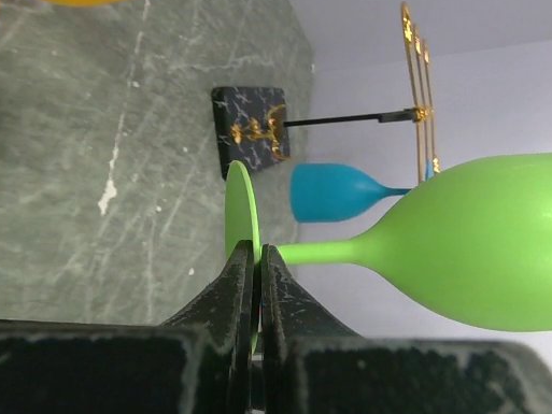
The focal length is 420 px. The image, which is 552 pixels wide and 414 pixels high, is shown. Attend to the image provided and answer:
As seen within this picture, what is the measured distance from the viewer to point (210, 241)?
0.599m

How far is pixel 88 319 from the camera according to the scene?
1.281 ft

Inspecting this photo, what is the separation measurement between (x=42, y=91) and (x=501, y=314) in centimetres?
36.5

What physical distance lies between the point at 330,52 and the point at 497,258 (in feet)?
3.287

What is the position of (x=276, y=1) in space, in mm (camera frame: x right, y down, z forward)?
(0, -419, 848)

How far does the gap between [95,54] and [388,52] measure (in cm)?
81.2

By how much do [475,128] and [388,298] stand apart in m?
0.419

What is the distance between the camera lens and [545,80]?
906mm

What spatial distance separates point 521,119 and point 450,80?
0.182 metres

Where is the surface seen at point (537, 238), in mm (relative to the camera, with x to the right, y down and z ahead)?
(98, 12, 159)

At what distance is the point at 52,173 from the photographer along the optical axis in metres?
0.355

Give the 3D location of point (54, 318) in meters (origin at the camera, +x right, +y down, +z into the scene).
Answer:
(-0.191, 0.096, 0.356)

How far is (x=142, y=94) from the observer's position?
46.5cm

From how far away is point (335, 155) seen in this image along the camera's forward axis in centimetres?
104.5

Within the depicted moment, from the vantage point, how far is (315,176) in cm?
53.2

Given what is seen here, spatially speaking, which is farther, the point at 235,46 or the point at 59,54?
the point at 235,46

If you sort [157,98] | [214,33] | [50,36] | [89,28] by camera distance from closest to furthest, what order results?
[50,36]
[89,28]
[157,98]
[214,33]

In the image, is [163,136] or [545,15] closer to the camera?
[163,136]

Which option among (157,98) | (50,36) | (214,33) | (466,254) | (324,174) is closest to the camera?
(466,254)

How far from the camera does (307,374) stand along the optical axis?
37mm

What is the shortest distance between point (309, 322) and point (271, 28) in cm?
83.4

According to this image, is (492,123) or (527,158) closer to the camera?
(527,158)

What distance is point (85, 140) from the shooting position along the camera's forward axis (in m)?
0.389
